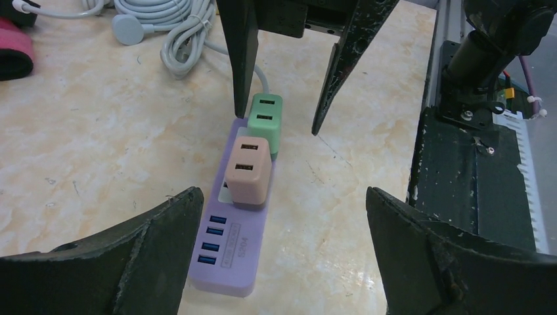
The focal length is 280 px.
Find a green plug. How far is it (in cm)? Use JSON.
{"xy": [265, 113], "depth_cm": 22.9}
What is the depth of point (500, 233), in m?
0.268
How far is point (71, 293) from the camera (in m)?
0.058
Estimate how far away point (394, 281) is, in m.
0.111
